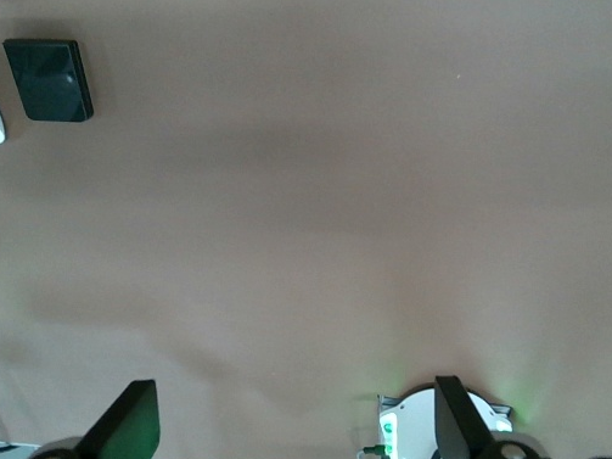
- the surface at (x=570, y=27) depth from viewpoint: 15.7 inches
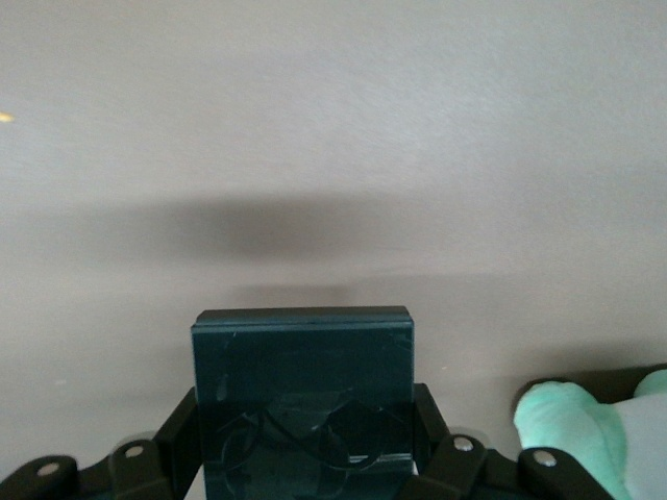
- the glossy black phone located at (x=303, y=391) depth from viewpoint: 5.2 inches
